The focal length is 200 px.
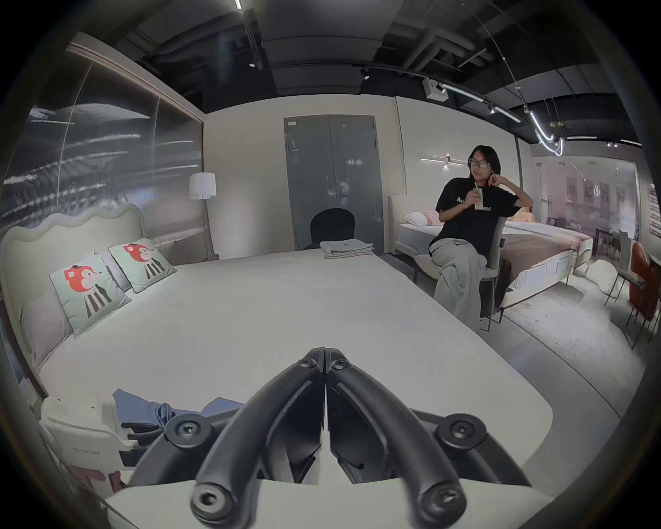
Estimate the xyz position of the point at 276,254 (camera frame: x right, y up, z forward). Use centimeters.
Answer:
(-38.4, 7.9, 137.1)

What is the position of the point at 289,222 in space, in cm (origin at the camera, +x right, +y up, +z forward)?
(-61.7, 64.6, 285.6)

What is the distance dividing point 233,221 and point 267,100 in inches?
81.16

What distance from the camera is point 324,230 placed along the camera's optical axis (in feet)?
6.763

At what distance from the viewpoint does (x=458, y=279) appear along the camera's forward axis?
29.21 inches

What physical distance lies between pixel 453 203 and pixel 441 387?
3.816 feet

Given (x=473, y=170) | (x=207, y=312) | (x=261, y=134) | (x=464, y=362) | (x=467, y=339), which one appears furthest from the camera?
(x=261, y=134)

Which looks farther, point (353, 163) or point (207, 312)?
point (353, 163)

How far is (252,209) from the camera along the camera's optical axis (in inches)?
107.49

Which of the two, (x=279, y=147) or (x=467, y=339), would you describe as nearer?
(x=467, y=339)

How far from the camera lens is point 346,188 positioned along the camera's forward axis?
2.821 m

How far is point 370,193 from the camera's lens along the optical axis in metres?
2.873

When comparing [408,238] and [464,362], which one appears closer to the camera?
[464,362]

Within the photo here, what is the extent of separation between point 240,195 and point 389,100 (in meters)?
2.948

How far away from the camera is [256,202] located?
2712 millimetres

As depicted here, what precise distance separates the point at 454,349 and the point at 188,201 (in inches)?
118.88

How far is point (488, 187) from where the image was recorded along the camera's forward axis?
89.6cm

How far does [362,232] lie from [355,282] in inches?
93.44

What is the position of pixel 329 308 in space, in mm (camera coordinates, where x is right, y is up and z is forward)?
(-4, -131, 595)

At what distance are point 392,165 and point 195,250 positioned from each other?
3.211m

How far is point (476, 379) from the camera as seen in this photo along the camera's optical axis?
0.854ft

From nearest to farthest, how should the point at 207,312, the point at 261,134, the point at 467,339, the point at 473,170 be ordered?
the point at 467,339 < the point at 207,312 < the point at 473,170 < the point at 261,134

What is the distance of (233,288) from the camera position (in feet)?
2.602
